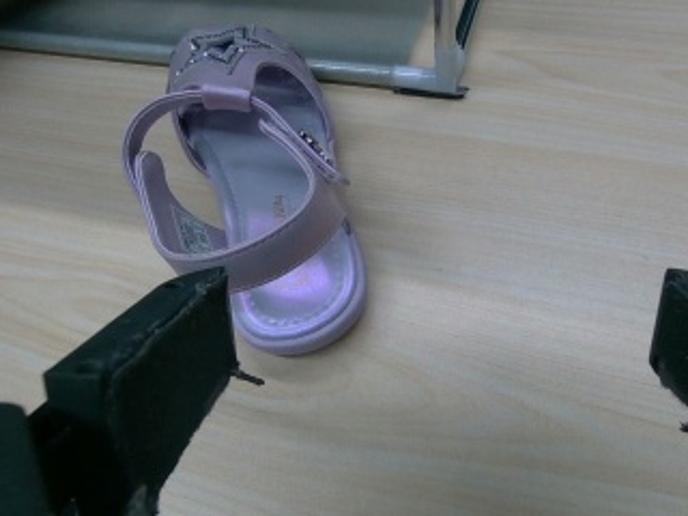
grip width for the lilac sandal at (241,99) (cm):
6
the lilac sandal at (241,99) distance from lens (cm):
16
